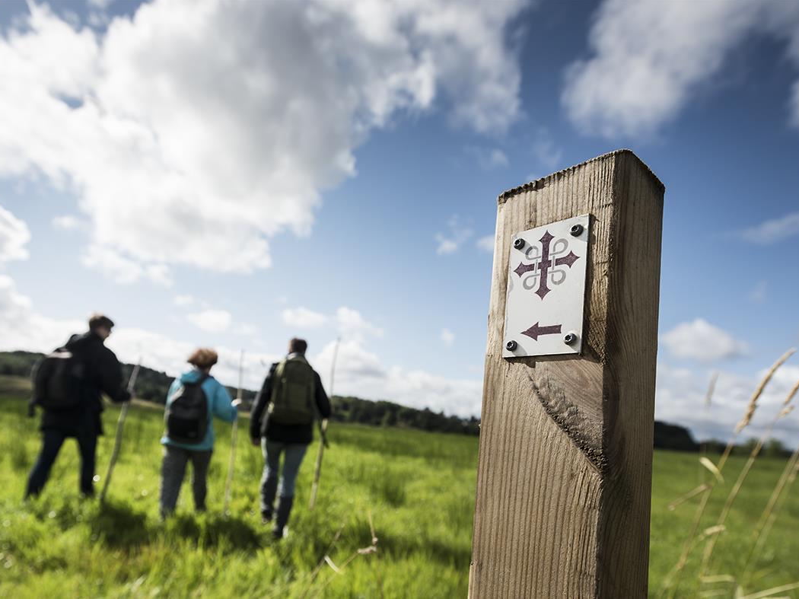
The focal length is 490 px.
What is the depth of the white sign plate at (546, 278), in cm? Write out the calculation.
Opposite edges: (550, 223), (541, 356)
True size ≈ 28.5 cm
Size in pixels = sqrt((550 - 541)^2 + (356 - 223)^2) = 133 px
Depth = focal length * true size / size in pixels = 490 * 28.5 / 133 = 105.0 cm
